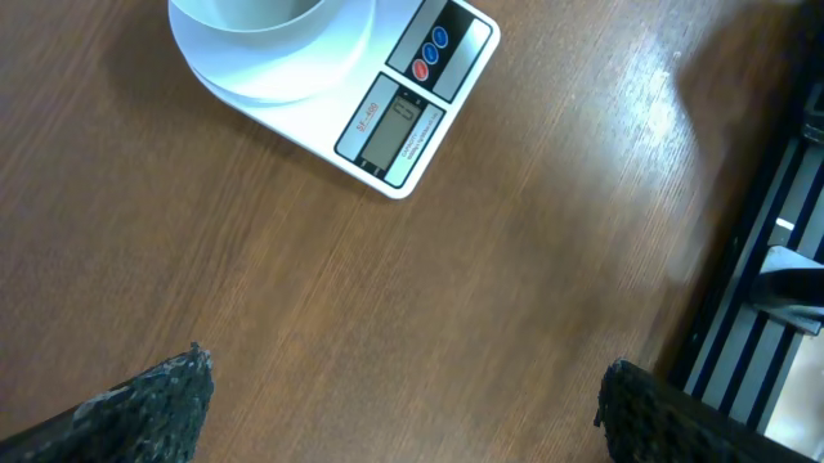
> Could you estimate how far the scale at (399, 116) is from the fingertips of the gripper (cm)?
About 23.5 centimetres from the scale at (399, 116).
